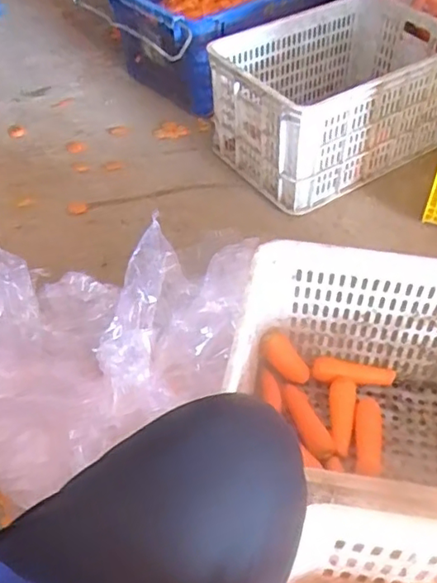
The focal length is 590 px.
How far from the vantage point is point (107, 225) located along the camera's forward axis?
4.362 ft

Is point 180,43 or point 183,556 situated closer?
point 183,556

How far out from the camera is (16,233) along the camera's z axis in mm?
1314

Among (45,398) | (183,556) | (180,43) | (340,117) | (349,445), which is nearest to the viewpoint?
(183,556)

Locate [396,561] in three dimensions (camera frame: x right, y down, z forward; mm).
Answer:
(174, 264, 589)

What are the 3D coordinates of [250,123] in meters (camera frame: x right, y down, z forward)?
(0.072, -0.374, 1.293)

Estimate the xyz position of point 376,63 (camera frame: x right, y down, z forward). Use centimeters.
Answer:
(43.1, -62.3, 156.8)

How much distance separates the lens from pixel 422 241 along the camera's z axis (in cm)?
132.2

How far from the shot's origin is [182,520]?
0.42 metres

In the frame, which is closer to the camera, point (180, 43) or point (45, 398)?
point (45, 398)

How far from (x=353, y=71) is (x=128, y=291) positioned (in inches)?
41.96

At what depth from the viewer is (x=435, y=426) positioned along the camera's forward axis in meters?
0.96

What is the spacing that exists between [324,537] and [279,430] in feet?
0.62

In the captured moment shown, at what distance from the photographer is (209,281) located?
0.87 metres

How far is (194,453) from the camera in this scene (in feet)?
1.47

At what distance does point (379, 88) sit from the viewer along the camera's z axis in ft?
3.95

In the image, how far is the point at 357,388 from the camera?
991 mm

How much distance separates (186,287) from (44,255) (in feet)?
1.66

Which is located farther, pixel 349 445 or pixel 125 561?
pixel 349 445

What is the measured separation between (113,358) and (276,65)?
984mm

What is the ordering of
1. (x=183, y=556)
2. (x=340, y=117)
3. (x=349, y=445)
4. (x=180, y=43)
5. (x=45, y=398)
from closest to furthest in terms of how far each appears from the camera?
(x=183, y=556) < (x=45, y=398) < (x=349, y=445) < (x=340, y=117) < (x=180, y=43)

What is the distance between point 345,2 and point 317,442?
3.558ft

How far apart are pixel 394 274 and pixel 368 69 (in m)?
0.94
